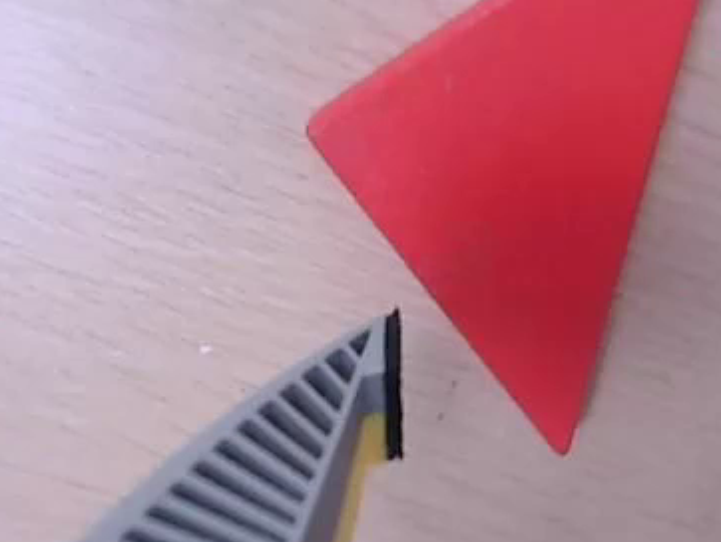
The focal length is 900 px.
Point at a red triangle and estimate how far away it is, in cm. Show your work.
Position in the image: (496, 150)
Endpoints: (378, 70), (654, 148)
Apparent size = √((654 - 378)² + (148 - 70)²) = 287 px
True size ≈ 4.1 cm
Depth = focal length · true size / apparent size = 900 · 4.1 / 287 = 12.9 cm
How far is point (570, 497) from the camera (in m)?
0.16
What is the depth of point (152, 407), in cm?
15.0
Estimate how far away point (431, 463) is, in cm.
15.6
